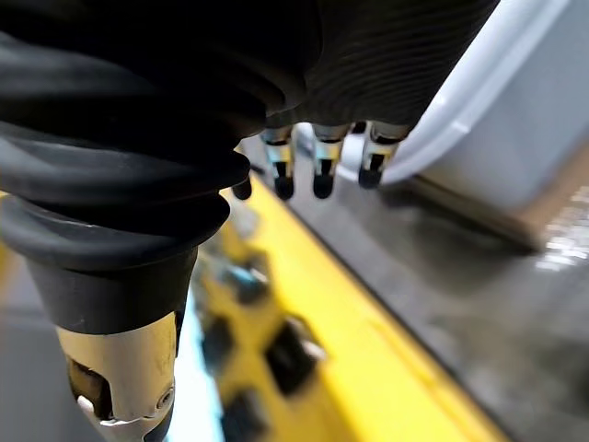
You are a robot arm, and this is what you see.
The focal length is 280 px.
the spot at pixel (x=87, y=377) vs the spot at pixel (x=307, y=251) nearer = spot at pixel (x=87, y=377)
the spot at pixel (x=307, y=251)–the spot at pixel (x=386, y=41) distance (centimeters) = 56.2
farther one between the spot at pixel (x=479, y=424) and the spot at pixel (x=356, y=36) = spot at pixel (x=479, y=424)
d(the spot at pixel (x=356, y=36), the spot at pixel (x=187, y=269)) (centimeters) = 6.6
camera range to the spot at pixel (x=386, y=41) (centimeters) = 6.2
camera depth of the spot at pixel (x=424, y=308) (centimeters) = 59.6
